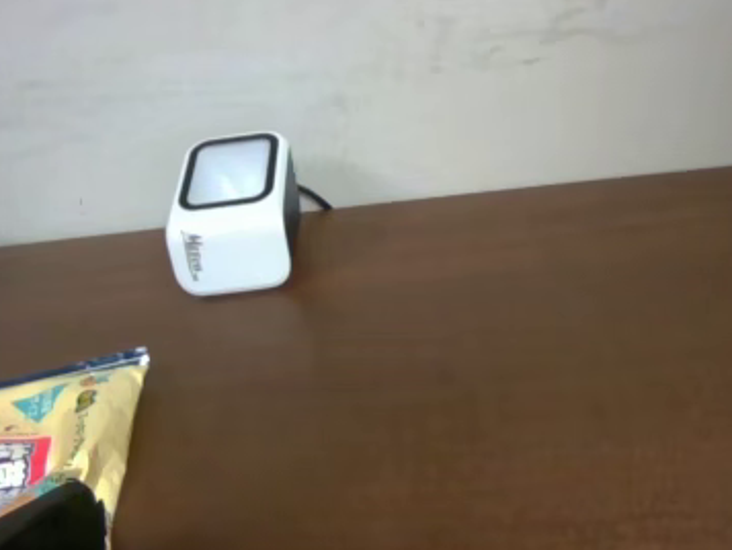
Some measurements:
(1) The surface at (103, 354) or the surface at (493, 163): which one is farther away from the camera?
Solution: the surface at (493, 163)
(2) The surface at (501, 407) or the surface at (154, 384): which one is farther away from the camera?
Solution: the surface at (154, 384)
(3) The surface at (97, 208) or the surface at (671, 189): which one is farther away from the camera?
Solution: the surface at (97, 208)
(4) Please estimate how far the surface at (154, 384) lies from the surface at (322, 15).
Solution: 329mm
